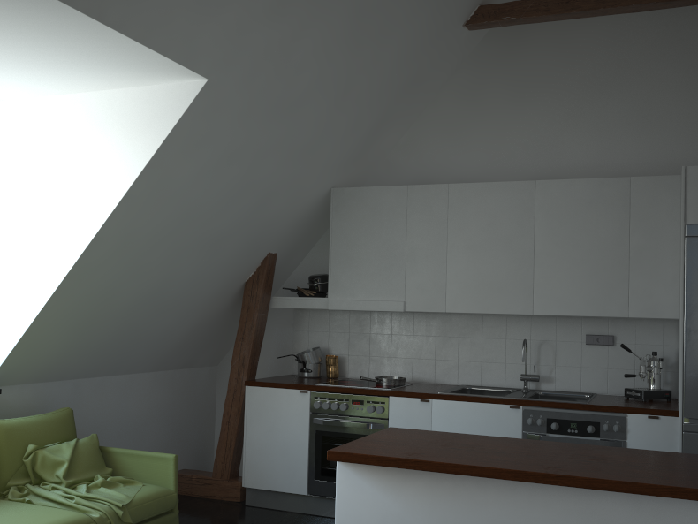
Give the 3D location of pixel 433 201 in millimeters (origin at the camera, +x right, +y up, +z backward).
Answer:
(596, 431, -5561)

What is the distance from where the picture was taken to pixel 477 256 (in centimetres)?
541

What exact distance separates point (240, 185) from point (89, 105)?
3.43 ft

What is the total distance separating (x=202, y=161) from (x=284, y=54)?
746 millimetres

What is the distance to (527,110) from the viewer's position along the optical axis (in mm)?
5822

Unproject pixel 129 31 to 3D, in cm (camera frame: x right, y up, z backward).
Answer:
(-94, 98, -335)

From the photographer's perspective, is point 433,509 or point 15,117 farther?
point 15,117

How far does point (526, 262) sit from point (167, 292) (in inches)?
94.5

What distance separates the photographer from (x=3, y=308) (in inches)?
172

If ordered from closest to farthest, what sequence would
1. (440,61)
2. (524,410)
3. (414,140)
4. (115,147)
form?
(115,147)
(524,410)
(440,61)
(414,140)

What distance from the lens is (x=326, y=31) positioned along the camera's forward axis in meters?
4.42

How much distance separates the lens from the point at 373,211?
18.8 feet

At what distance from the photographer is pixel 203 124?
13.7 feet

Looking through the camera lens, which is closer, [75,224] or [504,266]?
[75,224]

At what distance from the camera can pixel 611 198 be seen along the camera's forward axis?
5110 millimetres

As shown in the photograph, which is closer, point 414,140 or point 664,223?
point 664,223

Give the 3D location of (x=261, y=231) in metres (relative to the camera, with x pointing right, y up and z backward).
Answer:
(-0.62, 0.21, -5.54)

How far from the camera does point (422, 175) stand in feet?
20.0

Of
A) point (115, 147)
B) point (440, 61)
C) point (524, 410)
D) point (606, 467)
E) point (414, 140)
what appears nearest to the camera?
point (606, 467)

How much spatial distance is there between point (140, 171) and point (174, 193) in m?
0.38

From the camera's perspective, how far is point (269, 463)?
18.3 ft

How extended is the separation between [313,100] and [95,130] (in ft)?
4.36

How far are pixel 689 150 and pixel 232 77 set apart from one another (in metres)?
3.21
